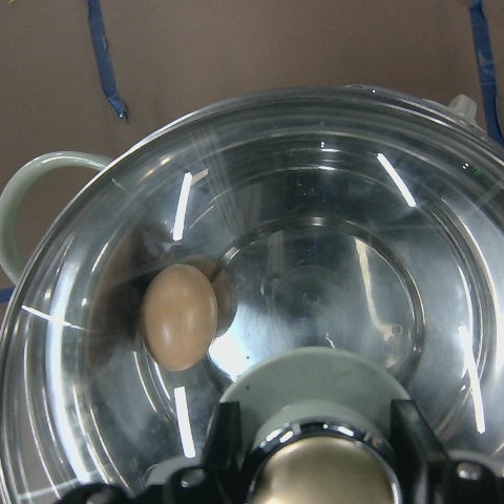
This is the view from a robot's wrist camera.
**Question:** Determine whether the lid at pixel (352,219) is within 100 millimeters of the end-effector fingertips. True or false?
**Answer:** false

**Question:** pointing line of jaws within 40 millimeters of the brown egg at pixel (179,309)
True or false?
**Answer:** false

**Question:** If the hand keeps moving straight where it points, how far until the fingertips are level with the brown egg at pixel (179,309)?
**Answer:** About 103 millimeters along the axis.

